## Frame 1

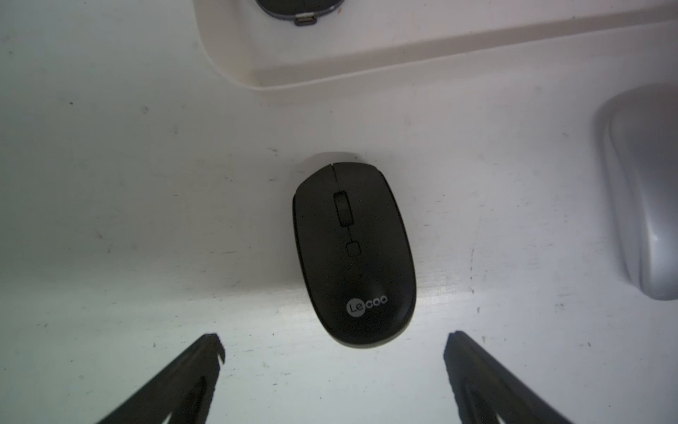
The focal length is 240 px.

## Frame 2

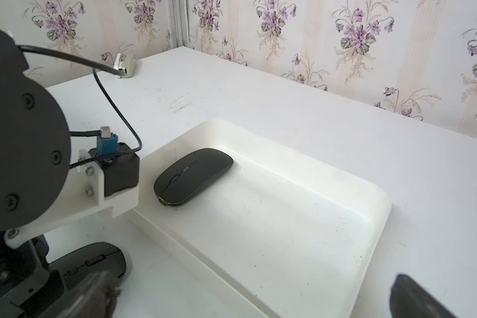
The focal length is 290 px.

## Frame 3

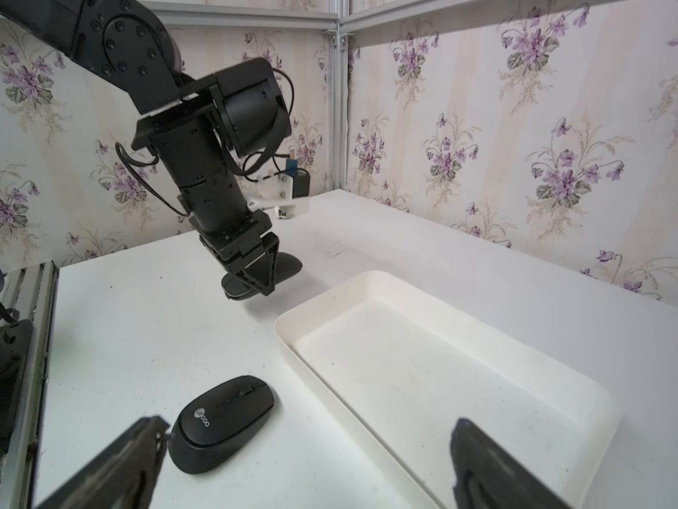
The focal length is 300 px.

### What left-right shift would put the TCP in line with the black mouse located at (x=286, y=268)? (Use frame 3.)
Left by 17 mm

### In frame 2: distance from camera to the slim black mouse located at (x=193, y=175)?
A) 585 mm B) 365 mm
B) 365 mm

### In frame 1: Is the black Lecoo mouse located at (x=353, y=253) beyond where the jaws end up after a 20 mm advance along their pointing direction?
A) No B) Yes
B) Yes

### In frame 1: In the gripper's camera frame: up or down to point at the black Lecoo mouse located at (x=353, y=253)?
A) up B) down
A) up

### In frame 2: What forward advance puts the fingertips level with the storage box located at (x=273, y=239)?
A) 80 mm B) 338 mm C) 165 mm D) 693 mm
C) 165 mm

